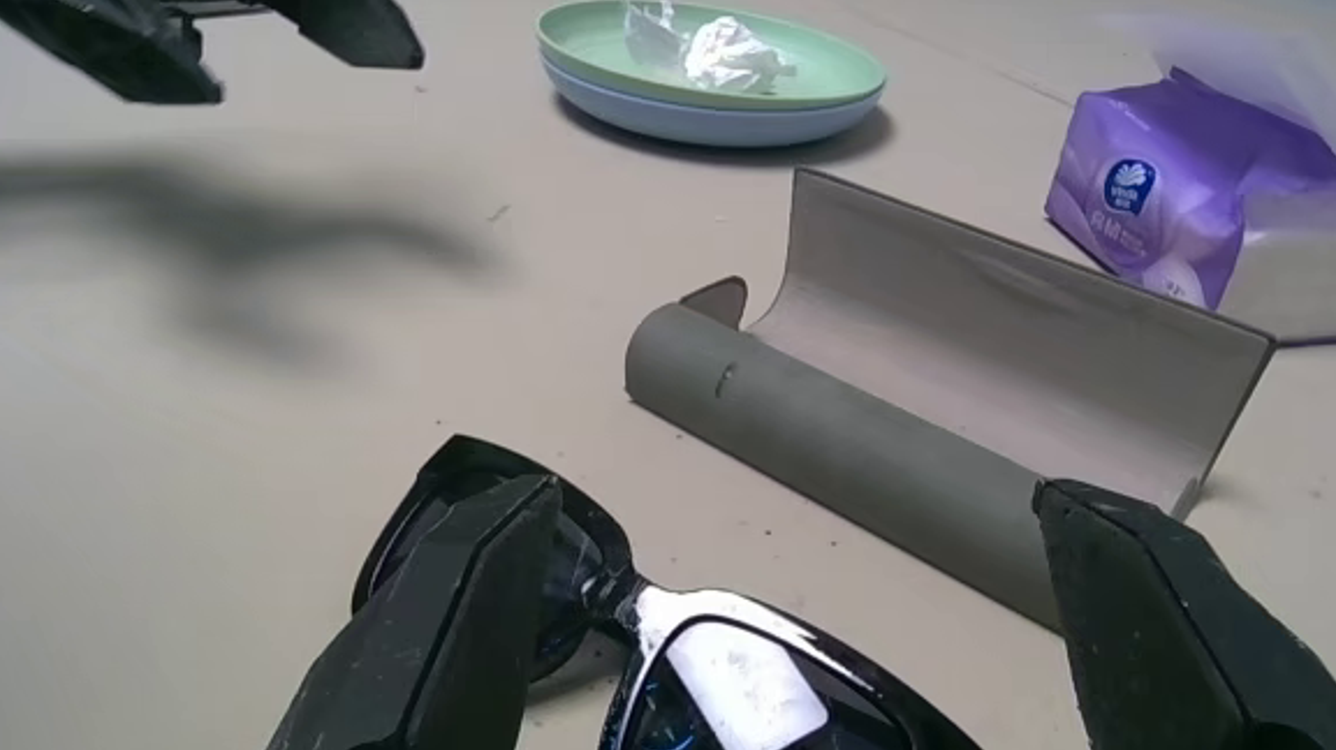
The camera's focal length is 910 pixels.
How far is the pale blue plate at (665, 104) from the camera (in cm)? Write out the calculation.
Actual size: about 14.6 cm
Edge pixels: (562, 94), (852, 124)
Apparent size = sqrt((852 - 562)^2 + (124 - 94)^2) = 292 px
Distance = focal length * actual size / apparent size = 910 * 14.6 / 292 = 45.5 cm
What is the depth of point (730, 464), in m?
0.25
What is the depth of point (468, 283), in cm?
31.8
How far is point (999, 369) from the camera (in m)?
0.28
